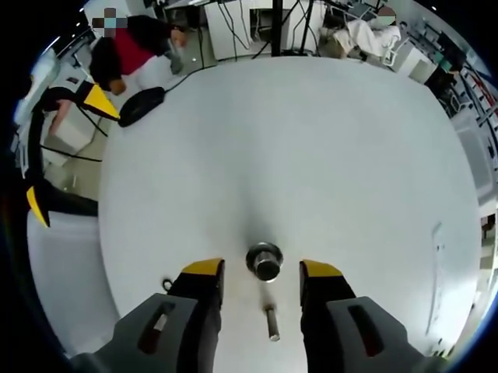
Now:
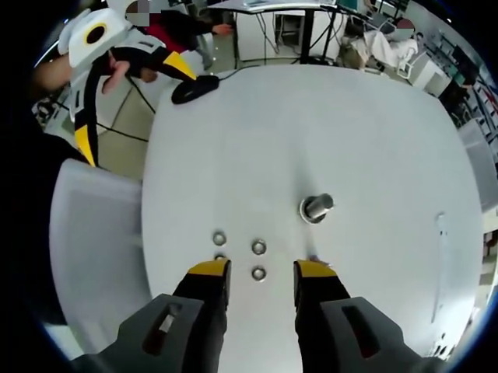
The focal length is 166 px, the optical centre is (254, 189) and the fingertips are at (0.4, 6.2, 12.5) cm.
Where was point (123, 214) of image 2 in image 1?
[88, 252]
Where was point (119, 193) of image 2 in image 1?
[81, 233]
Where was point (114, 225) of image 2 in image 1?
[83, 264]
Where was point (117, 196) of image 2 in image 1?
[80, 236]
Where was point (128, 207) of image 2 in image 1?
[91, 246]
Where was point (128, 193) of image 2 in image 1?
[90, 231]
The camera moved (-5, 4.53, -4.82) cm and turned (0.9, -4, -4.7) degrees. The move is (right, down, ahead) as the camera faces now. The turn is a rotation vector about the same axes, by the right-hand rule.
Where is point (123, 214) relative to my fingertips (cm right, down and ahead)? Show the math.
Same point in image 1: (88, 252)
Lens distortion: too large to triangulate
Depth by eye ~ 22.2 cm
Right of the camera ~ -23.0 cm
Down from the camera ~ 4.3 cm
From the fingertips = (right, down, depth) - fingertips = (-23.0, 4.3, 22.2) - (0.4, 6.2, 12.5) = (-23.4, -1.9, 9.7) cm
Would closing now pinch that exact spot? no
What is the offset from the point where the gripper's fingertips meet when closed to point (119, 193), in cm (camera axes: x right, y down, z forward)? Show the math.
Same point in image 1: (81, 233)
Lens distortion: too large to triangulate
Depth by eye ~ 21.5 cm
Right of the camera ~ -23.1 cm
Down from the camera ~ 0.7 cm
From the fingertips = (right, down, depth) - fingertips = (-23.1, 0.7, 21.5) - (0.4, 6.2, 12.5) = (-23.5, -5.5, 9.0) cm
Would closing now pinch that exact spot? no
